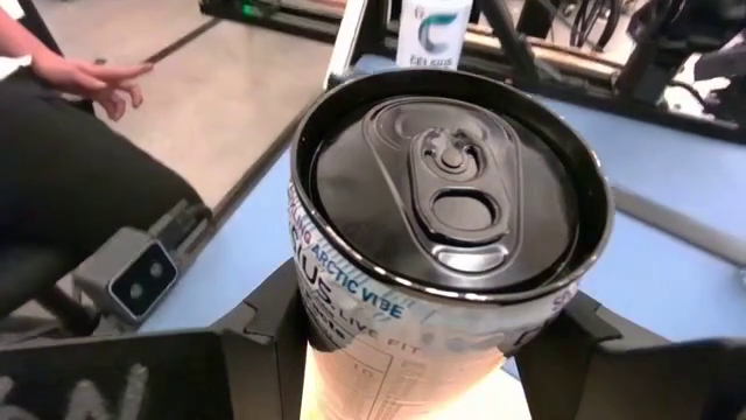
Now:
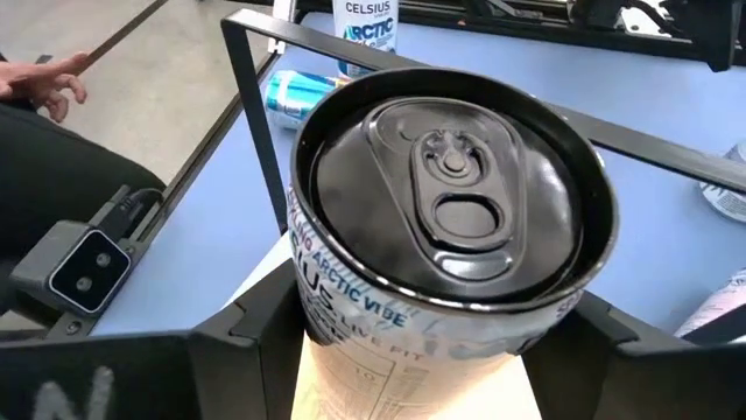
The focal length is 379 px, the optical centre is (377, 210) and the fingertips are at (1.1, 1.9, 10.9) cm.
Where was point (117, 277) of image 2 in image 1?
[164, 287]
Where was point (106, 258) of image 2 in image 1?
[159, 268]
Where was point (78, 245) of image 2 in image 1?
[140, 253]
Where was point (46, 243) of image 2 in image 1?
[111, 247]
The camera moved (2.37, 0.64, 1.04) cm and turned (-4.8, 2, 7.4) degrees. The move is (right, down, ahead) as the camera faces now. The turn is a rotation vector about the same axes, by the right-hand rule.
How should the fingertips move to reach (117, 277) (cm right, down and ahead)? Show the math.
In image 1: (164, 287)
Lens distortion: small
Without the rotation = (164, 287) rotated by (4.8, -2, -7.4) degrees = (160, 283)
Shift in x = 160 - 117 = 43 px
Pixels from centre = 160 - 377 = -217 px
Depth = (focal length · move right - pixels from centre · move ahead) / shift = (379 · 2.37 - (-217) · 1.04) / 43 = (898.23 - (-225.68)) / 43 = 1123.91 / 43 = 26.1 cm
Right of the camera ≈ -18.2 cm
Down from the camera ≈ 4.7 cm
Offset = (right, down, depth) - fingertips = (-18.2, 4.7, 26.1) - (1.1, 1.9, 10.9) = (-19.3, 2.8, 15.2) cm
Between the fingers? no
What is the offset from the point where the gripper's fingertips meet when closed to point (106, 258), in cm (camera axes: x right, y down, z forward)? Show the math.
In image 1: (159, 268)
Lens distortion: small
Without the rotation = (159, 268) rotated by (4.8, -2, -7.4) degrees = (151, 265)
Shift in x = 151 - 106 = 45 px
Pixels from centre = 151 - 377 = -226 px
Depth = (focal length · move right - pixels from centre · move ahead) / shift = (379 · 2.37 - (-226) · 1.04) / 45 = (898.23 - (-235.04)) / 45 = 1133.27 / 45 = 25.2 cm
Right of the camera ≈ -18.3 cm
Down from the camera ≈ 3.2 cm
Offset = (right, down, depth) - fingertips = (-18.3, 3.2, 25.2) - (1.1, 1.9, 10.9) = (-19.4, 1.3, 14.3) cm
Between the fingers? no
